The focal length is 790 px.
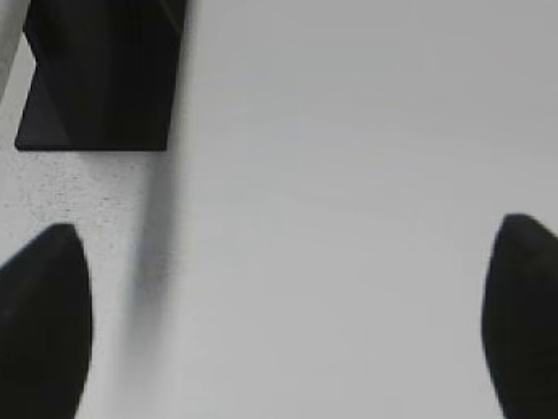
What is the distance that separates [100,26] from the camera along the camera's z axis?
0.388 m

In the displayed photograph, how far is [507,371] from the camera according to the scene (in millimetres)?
111

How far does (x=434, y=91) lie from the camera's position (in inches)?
16.93

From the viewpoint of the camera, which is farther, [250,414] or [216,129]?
[216,129]

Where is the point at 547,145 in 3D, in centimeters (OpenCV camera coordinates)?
(14.1, -3.3, 41.1)

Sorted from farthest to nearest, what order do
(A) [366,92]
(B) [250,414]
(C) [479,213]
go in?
1. (A) [366,92]
2. (C) [479,213]
3. (B) [250,414]

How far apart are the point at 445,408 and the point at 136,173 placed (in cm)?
18.7

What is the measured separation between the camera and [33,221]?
39.6 cm

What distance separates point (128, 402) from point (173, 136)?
5.44 inches

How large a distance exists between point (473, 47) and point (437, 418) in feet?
0.692

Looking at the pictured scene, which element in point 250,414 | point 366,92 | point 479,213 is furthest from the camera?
point 366,92

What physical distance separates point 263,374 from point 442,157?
0.144 metres

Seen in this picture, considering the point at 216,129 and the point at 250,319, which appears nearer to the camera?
the point at 250,319

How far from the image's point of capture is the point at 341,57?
1.458 ft

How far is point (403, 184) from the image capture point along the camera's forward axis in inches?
15.78

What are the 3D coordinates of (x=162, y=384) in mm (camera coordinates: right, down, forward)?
(-50, 74, 355)

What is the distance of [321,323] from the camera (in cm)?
36.6

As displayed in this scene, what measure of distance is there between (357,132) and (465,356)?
12.8 centimetres

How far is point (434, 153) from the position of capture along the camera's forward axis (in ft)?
1.344

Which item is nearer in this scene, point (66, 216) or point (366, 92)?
point (66, 216)

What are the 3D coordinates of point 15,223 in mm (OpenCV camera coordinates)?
(-129, 6, 396)

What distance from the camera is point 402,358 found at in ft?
1.173

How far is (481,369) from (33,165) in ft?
0.792
